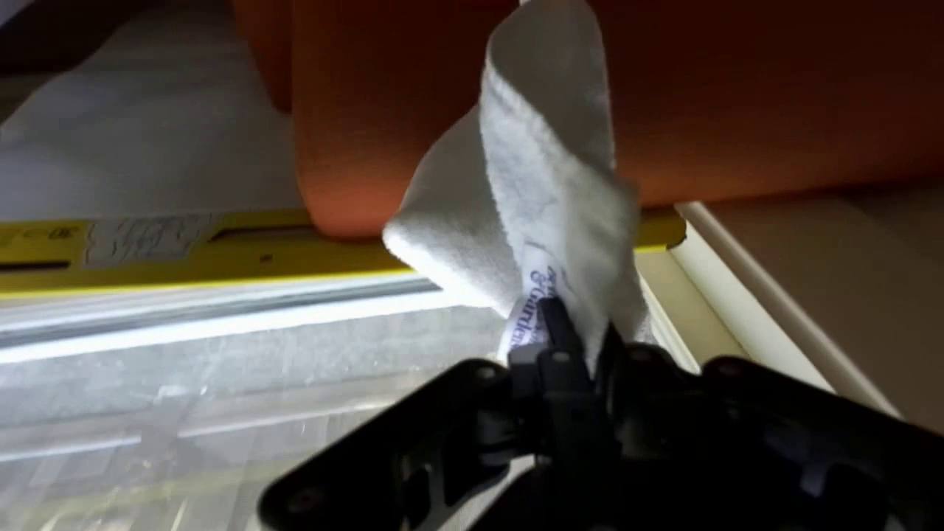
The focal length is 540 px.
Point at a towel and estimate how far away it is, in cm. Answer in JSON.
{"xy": [549, 253], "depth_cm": 16.0}
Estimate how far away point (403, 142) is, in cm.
36.3
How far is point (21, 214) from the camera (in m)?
0.449
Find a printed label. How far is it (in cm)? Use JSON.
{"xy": [139, 238], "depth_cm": 39.0}
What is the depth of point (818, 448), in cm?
10.2
